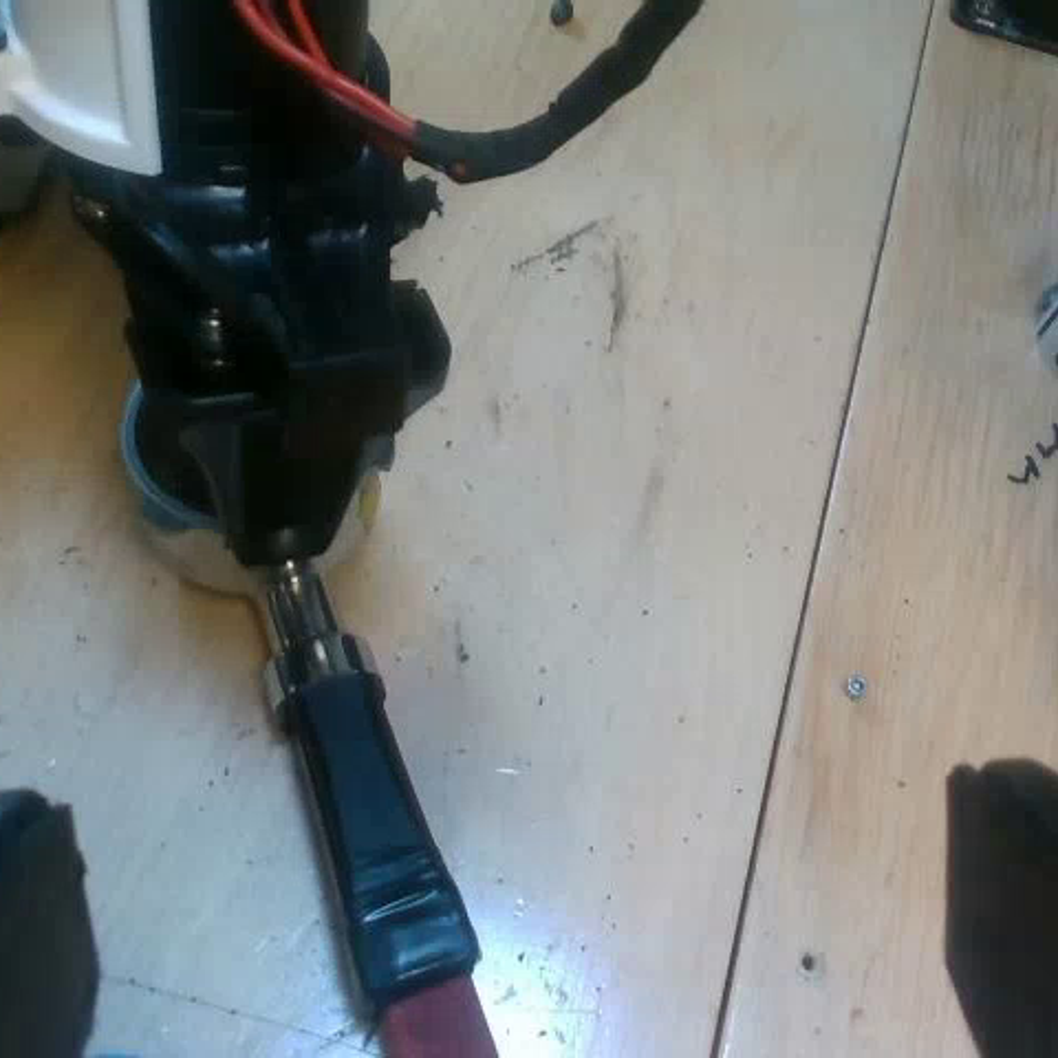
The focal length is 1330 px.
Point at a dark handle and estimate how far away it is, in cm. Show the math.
Pixel: (404, 913)
Endpoints: (315, 681), (428, 987)
Span in pixels = √((428 - 315)² + (987 - 681)²) = 326 px
Actual span ≈ 7.1 cm
Depth = focal length · actual span / span in pixels = 1330 · 7.1 / 326 = 29.0 cm
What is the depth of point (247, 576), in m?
0.32
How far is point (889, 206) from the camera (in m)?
0.42
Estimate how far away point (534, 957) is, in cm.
30.4
